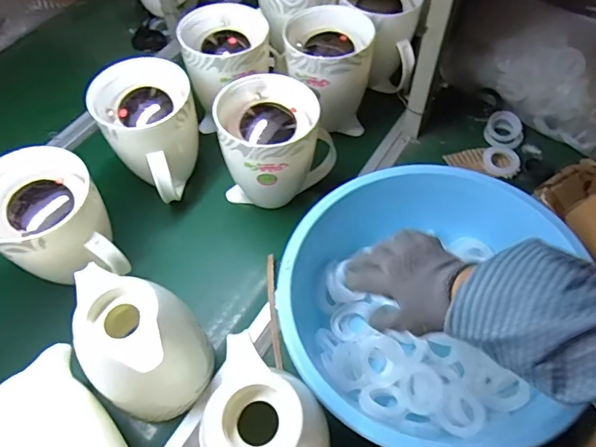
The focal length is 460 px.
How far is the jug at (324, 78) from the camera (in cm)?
84.2
